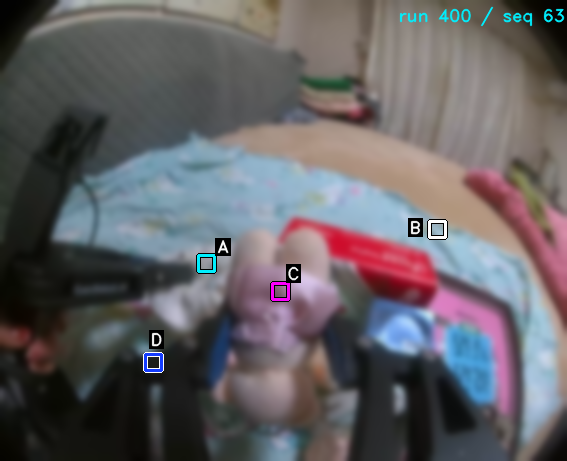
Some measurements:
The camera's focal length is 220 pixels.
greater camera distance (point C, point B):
point B
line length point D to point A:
117 millimeters
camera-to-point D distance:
65 millimeters
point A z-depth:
177 millimeters
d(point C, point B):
505 millimeters
